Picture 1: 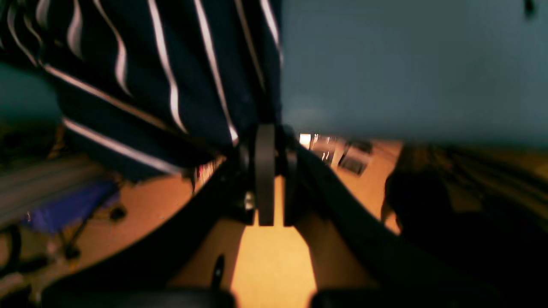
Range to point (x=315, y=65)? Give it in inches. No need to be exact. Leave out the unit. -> 7
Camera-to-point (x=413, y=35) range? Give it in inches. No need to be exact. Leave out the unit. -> 6
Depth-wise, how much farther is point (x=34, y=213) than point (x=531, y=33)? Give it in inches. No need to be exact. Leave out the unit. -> 7
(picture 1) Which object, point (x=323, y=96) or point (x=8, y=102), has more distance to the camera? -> point (x=8, y=102)
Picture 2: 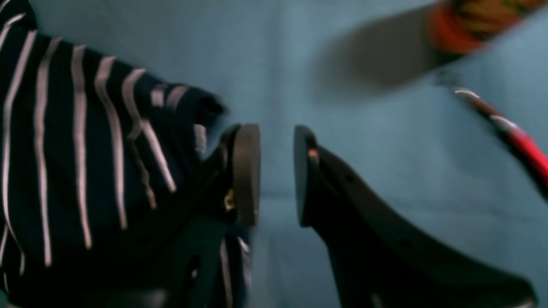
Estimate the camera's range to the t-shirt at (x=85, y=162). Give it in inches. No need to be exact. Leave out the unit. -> 9
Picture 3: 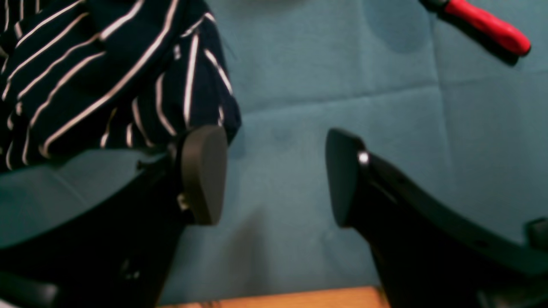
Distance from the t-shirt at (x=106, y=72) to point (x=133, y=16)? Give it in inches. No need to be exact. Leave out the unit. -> 2
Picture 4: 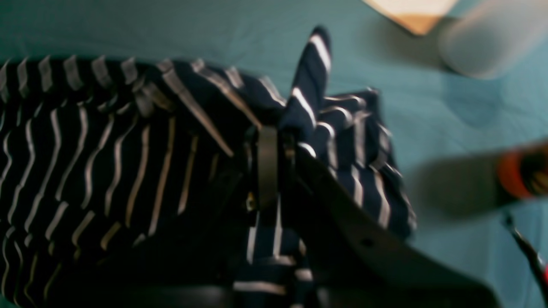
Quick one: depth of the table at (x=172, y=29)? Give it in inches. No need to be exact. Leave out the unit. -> 12
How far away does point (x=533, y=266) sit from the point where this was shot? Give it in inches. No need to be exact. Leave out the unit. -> 10
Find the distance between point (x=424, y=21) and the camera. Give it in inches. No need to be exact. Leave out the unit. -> 12
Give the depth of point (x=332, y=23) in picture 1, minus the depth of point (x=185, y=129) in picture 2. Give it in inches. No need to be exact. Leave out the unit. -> -2
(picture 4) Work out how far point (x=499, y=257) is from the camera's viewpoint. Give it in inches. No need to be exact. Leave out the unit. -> 10
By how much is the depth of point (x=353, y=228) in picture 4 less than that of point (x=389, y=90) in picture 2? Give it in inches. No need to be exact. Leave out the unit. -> 7
